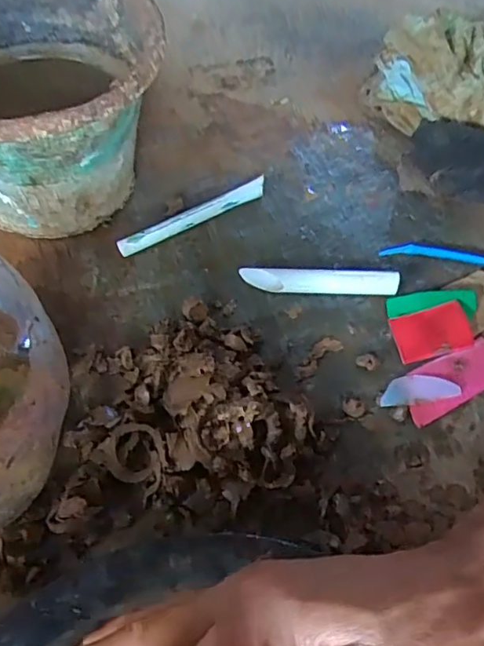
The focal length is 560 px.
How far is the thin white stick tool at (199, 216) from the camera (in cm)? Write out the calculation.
Edges: (118, 250), (264, 183)
Actual size parallel to the image plane ≈ 17.1 cm
Apparent size = √((264 − 118)² + (250 − 183)²) = 161 px
Depth = focal length × actual size / apparent size = 560 × 17.1 / 161 = 59.5 cm
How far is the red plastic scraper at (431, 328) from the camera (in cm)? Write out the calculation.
Edges: (395, 344), (469, 321)
Actual size parallel to the image plane ≈ 7.3 cm
Apparent size = √((469 − 395)² + (344 − 321)²) = 77 px
Depth = focal length × actual size / apparent size = 560 × 7.3 / 77 = 53.1 cm
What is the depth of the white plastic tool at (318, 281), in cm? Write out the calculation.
Edges: (242, 279), (399, 283)
Actual size parallel to the image plane ≈ 15.5 cm
Apparent size = √((399 − 242)² + (283 − 279)²) = 157 px
Depth = focal length × actual size / apparent size = 560 × 15.5 / 157 = 55.3 cm
